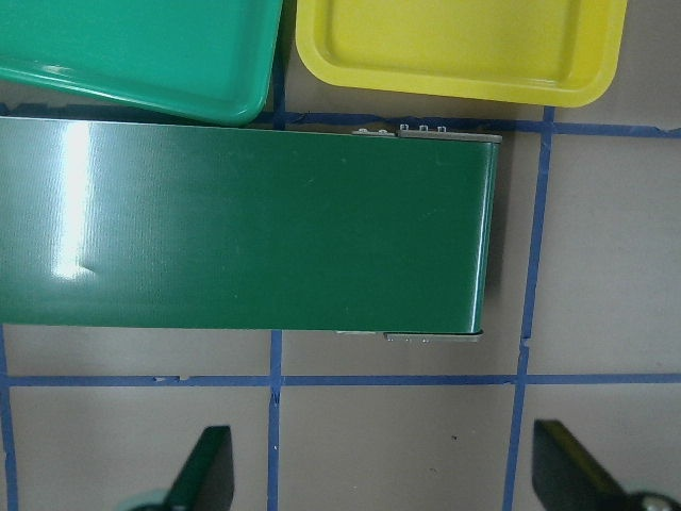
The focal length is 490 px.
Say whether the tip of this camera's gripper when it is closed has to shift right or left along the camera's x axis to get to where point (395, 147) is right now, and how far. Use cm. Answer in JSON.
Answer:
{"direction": "right", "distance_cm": 2.7}

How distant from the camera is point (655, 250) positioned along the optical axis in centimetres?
47.0

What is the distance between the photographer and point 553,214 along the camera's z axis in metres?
0.455

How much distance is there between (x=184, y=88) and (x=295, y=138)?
122 millimetres

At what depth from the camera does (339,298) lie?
1.243 feet

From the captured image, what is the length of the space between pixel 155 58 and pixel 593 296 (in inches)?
17.55

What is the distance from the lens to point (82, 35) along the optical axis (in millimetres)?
396

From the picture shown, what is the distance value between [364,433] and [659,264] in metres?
0.327

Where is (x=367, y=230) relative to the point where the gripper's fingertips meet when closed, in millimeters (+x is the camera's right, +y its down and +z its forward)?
(7, -77, 212)

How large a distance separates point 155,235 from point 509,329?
12.87 inches

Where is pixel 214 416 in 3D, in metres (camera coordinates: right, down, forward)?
(-0.121, 0.152, 0.467)

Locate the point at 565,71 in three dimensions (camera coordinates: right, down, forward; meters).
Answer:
(0.193, -0.159, 0.428)

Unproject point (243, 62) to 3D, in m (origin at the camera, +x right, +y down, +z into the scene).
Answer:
(-0.082, -0.159, 0.407)

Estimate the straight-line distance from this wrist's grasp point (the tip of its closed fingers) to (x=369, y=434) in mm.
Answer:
343

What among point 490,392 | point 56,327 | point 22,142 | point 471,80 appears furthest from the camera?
point 490,392

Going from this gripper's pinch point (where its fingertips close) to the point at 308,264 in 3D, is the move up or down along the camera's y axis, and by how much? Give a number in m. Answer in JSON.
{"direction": "up", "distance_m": 0.051}

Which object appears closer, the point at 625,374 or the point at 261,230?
the point at 261,230

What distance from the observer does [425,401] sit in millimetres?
481

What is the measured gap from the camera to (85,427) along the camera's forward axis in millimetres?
460

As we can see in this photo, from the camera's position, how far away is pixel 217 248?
367mm

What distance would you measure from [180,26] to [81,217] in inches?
6.85

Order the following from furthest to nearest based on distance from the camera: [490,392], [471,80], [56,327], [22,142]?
[490,392], [56,327], [471,80], [22,142]

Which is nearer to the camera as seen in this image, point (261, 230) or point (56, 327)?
point (261, 230)

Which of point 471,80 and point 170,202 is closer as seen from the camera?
point 170,202

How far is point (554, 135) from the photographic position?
0.442m

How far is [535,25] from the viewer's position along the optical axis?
1.381ft

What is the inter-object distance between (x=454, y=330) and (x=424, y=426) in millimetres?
145
